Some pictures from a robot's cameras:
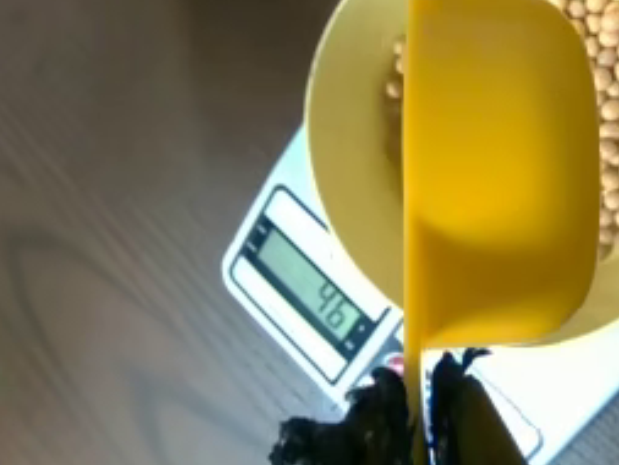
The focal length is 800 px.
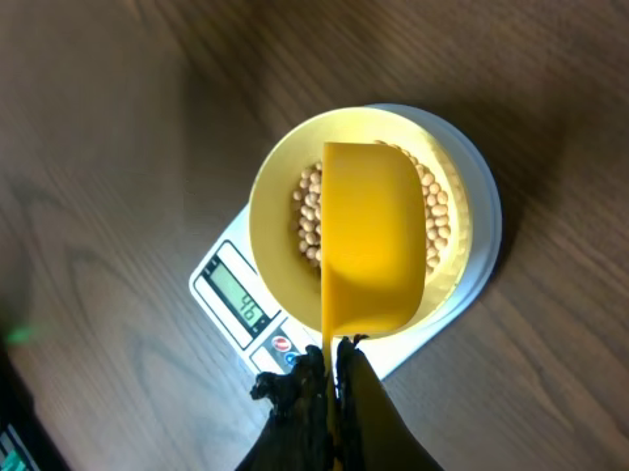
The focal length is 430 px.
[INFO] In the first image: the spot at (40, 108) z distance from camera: 42.3 cm
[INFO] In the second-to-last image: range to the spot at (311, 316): 33.4 cm
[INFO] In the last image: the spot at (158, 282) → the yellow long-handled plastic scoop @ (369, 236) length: 31.5 cm
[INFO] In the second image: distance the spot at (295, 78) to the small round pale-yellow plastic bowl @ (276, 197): 11.7 cm
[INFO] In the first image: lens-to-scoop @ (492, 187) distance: 9.3 cm
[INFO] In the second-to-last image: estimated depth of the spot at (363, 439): 8.3 cm
